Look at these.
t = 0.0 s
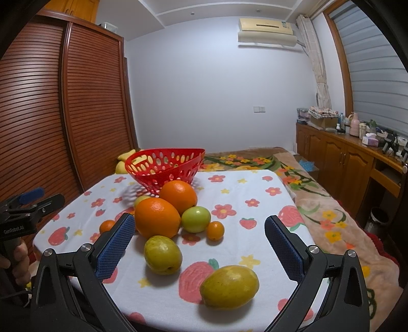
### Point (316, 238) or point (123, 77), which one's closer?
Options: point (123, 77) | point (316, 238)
point (316, 238)

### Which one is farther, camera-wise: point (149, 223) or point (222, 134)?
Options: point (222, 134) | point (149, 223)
point (222, 134)

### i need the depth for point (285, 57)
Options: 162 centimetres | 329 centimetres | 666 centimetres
162 centimetres

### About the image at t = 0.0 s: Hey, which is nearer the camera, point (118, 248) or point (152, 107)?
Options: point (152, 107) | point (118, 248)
point (118, 248)

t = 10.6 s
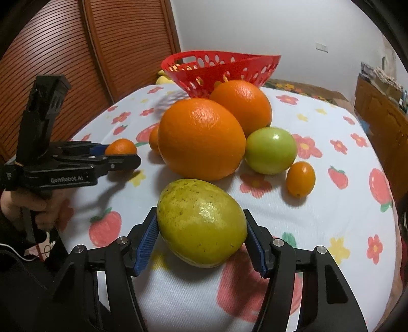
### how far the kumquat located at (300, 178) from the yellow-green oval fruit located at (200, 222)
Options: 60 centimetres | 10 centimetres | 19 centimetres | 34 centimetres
10 centimetres

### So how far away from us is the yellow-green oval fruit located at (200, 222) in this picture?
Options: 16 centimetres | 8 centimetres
8 centimetres

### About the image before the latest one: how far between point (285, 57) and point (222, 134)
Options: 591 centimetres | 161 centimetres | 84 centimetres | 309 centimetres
161 centimetres

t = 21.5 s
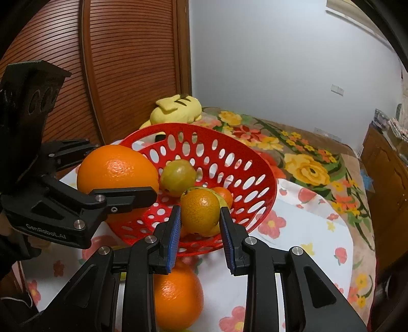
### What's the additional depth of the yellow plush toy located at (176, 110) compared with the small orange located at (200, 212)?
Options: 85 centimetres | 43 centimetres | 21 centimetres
85 centimetres

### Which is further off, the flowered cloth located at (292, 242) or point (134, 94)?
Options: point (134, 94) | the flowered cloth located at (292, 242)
point (134, 94)

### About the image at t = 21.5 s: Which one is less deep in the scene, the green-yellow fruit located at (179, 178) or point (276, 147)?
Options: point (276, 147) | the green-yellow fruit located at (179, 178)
the green-yellow fruit located at (179, 178)

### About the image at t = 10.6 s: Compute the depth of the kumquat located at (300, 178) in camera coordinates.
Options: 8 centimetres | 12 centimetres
12 centimetres

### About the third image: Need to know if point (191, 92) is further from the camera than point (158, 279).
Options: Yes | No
Yes

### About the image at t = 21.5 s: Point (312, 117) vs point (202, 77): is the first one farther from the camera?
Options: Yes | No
No

